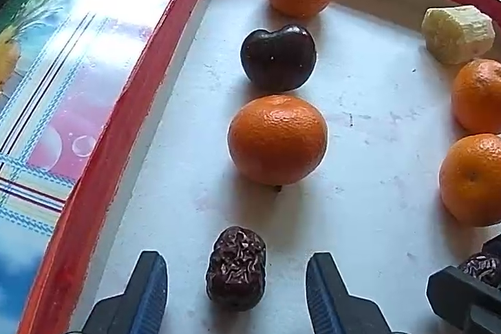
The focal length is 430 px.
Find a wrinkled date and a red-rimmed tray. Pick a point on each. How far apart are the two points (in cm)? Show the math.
Wrinkled date: at (236, 268), depth: about 12.0 cm
Red-rimmed tray: at (131, 115), depth: about 13.8 cm
Offset across the image: about 5.7 cm
Depth offset = 13.8 - 12.0 = 1.8 cm
Distance = sqrt(offset across the image^2 + depth offset^2) = sqrt(5.7^2 + 1.8^2) = 6.0 cm
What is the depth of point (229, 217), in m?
0.145
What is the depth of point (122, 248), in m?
0.134
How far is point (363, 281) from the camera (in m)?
0.140
